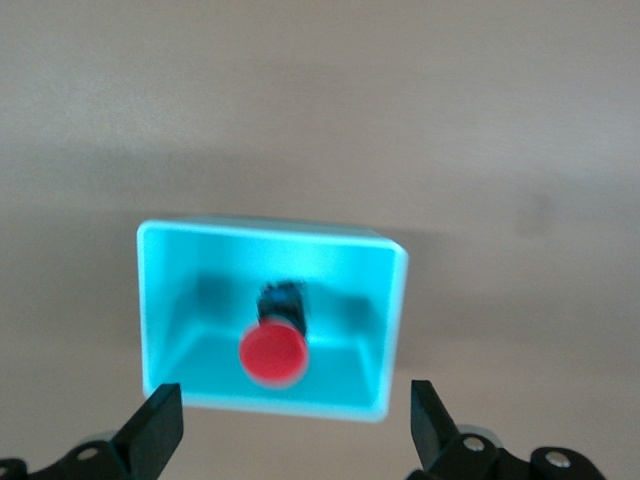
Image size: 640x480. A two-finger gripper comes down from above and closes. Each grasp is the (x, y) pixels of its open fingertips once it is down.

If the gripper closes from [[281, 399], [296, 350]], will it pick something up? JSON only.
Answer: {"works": false, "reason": "blocked"}

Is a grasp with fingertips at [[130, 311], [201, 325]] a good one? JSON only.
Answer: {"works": true}

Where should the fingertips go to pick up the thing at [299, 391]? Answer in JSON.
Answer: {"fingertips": [[236, 187], [276, 255]]}

